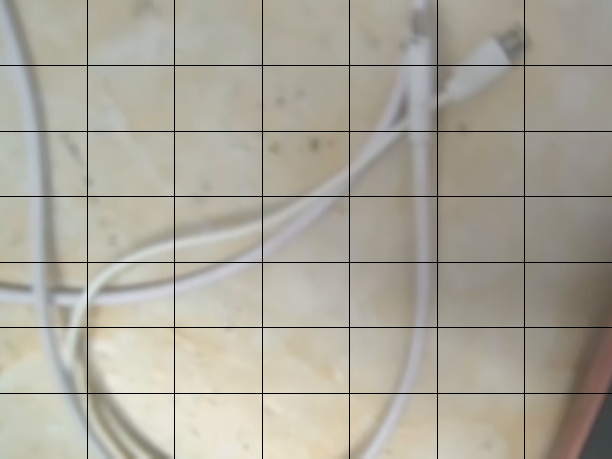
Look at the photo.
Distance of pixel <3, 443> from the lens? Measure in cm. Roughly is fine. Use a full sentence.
From where the picture was taken, pixel <3, 443> is about 18cm away.
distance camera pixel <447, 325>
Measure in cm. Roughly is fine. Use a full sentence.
Pixel <447, 325> appears at a camera distance of 16cm.
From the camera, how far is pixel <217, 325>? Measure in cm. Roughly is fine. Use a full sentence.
Along the camera's viewing axis, pixel <217, 325> is 17cm out.
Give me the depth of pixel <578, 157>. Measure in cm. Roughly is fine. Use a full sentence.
Along the camera's viewing axis, pixel <578, 157> is 16cm out.
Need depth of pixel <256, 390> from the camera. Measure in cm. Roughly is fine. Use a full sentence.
The z-distance from the camera to pixel <256, 390> is 17cm.
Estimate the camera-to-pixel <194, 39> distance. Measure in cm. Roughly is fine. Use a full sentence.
Looking through the camera, pixel <194, 39> is about 17cm away.
